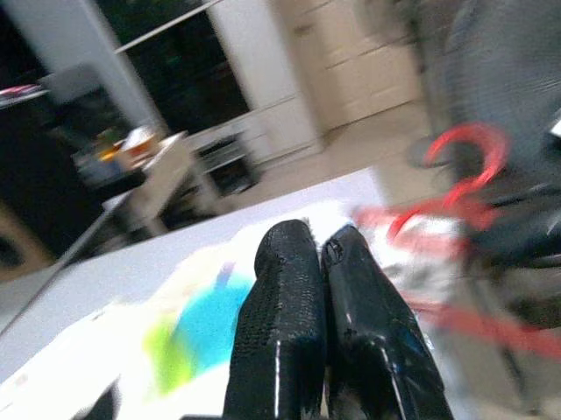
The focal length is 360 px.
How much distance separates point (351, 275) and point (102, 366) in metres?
0.401

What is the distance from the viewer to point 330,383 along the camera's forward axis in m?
0.063

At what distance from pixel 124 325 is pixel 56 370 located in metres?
0.083

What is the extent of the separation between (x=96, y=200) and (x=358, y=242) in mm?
1008

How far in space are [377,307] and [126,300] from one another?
55.6 centimetres

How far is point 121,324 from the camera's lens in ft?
1.402

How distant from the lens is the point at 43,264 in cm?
80.6

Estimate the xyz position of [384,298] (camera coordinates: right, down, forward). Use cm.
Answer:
(1.8, 1.6, 6.3)

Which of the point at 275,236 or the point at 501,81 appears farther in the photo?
the point at 501,81

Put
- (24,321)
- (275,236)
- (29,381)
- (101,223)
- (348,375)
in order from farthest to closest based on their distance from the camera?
(101,223) > (24,321) > (29,381) > (275,236) > (348,375)

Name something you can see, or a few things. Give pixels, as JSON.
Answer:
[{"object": "garment", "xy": [202, 323]}]

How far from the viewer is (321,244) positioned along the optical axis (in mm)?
84

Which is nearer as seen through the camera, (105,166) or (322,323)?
(322,323)

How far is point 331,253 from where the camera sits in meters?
0.079

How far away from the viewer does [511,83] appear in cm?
62.6

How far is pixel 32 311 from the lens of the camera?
64.2 cm

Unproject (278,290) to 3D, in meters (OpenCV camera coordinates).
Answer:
(-0.001, 0.015, 0.064)

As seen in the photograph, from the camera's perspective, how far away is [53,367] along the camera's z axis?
411mm
